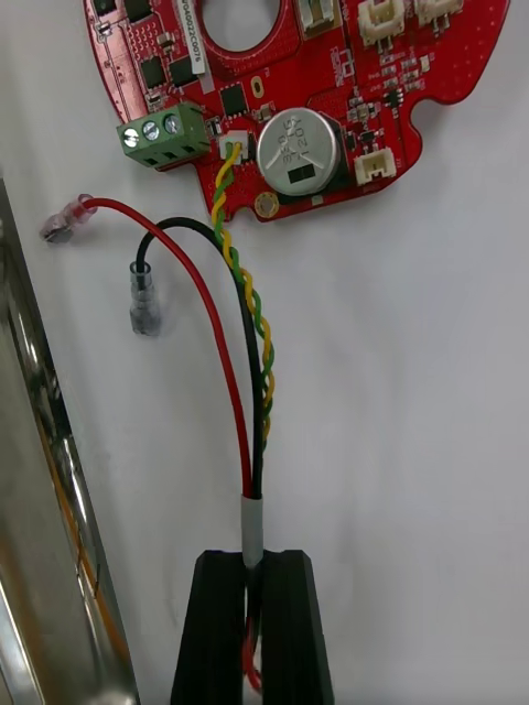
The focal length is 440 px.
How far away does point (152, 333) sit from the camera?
0.125 metres

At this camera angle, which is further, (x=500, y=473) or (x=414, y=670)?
(x=414, y=670)

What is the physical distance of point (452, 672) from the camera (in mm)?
156

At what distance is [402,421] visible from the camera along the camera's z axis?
126 mm

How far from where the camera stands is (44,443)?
0.430 ft

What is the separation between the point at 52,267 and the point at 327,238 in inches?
3.01

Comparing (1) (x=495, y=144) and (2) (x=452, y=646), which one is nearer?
(1) (x=495, y=144)

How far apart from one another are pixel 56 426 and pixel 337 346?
89 millimetres

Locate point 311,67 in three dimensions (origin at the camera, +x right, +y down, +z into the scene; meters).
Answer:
(0.012, -0.061, 0.093)

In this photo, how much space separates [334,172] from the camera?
0.300 ft

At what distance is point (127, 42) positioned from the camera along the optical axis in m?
0.100

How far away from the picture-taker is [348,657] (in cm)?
15.7

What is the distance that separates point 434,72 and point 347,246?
4.1cm

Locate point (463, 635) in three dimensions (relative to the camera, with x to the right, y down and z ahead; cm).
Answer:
(7.3, 9.9, 15.0)

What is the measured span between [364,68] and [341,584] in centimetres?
15.0

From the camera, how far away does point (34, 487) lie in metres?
0.130

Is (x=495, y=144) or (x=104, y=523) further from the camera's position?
(x=104, y=523)

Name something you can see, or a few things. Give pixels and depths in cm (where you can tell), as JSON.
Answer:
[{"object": "round red circuit board", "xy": [299, 98], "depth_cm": 9.5}, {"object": "cable", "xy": [251, 528]}]
